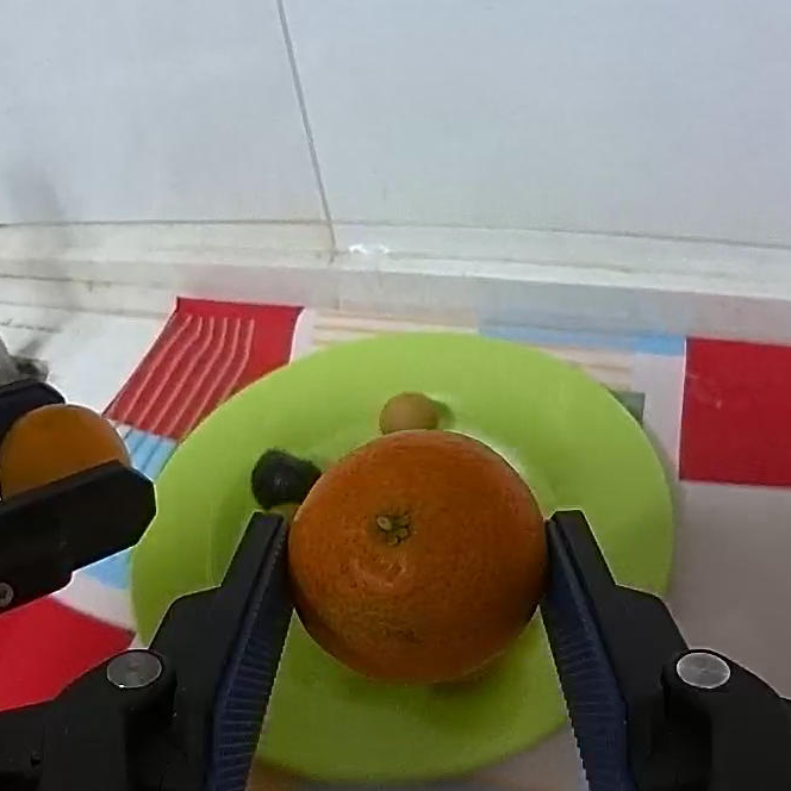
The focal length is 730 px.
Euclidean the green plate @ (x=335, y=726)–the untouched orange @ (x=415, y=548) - 16.3 cm
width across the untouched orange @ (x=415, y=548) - 3.7 cm
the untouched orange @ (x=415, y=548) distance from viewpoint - 9.7 cm
